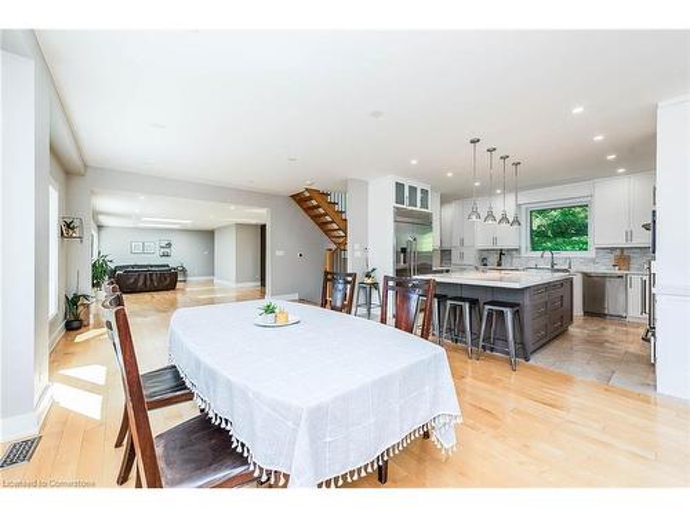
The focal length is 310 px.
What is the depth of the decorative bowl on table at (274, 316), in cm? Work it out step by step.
Edge pixels: (256, 314), (300, 320)
True size ≈ 28.1 cm
Size in pixels = √((300 − 256)² + (320 − 314)²) = 44 px
Depth = focal length × true size ÷ size in pixels = 310 × 28.1 ÷ 44 = 198.0 cm
